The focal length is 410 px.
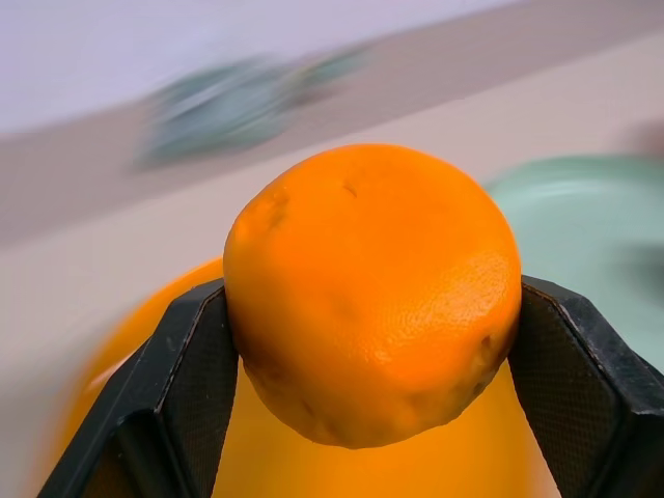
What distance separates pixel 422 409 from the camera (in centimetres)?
7.2

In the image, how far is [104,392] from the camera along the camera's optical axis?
61mm

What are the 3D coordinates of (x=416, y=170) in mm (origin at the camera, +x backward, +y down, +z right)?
(-87, -17, 18)

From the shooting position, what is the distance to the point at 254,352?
0.264ft

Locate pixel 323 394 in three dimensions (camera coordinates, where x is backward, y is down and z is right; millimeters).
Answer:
(-71, 25, -2)

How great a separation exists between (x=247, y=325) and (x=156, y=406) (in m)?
0.024

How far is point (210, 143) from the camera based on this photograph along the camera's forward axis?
0.362 m

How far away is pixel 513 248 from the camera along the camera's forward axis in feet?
0.274

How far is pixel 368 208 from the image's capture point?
82mm

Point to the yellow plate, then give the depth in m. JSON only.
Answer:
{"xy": [135, 332], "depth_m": 0.205}

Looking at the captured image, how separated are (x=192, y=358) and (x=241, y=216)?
1.27 inches

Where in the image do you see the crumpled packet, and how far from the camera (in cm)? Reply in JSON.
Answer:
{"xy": [229, 103], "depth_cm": 39.2}

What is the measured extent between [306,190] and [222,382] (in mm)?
42

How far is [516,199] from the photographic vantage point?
10.77 inches

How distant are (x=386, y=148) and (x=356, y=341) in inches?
1.81

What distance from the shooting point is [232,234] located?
0.085 metres
